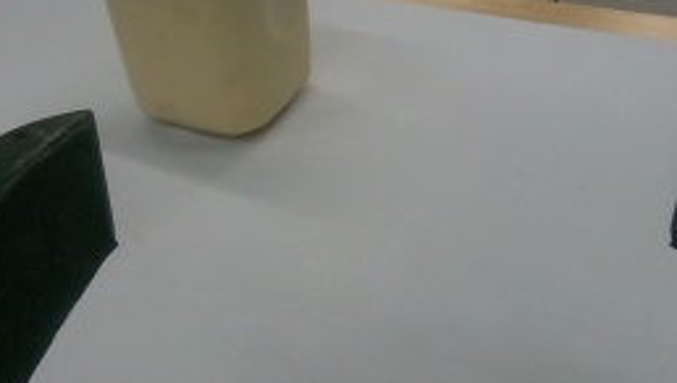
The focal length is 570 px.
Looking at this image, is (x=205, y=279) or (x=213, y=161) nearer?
(x=205, y=279)

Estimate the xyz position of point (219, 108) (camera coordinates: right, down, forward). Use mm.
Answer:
(-60, -42, 289)

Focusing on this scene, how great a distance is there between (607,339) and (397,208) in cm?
10.0

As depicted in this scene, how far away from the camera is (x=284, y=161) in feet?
0.961

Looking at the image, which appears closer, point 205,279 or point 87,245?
point 87,245

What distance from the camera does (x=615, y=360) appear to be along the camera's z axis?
0.195m

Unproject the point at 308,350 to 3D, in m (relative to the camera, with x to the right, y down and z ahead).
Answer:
(-0.010, 0.055, 0.206)

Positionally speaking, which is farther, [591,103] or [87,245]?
[591,103]

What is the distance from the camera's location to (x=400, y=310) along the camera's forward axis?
217mm

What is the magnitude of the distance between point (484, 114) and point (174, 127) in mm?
175

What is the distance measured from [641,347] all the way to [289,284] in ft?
0.422

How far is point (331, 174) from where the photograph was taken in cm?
28.2

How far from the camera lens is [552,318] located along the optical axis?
0.209m

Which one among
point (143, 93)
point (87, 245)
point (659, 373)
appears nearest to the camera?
point (87, 245)

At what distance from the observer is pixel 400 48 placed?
0.389m

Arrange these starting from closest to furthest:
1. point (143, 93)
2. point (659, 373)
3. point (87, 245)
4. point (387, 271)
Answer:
point (87, 245)
point (659, 373)
point (387, 271)
point (143, 93)

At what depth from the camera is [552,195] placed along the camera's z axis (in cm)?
26.3

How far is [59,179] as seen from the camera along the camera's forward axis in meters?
0.075

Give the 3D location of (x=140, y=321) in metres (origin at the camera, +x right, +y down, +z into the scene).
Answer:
(-0.074, 0.048, 0.219)

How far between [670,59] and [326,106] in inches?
9.04

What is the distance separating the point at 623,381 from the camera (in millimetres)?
189

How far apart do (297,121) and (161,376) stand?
0.162 m

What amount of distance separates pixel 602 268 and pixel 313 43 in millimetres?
253
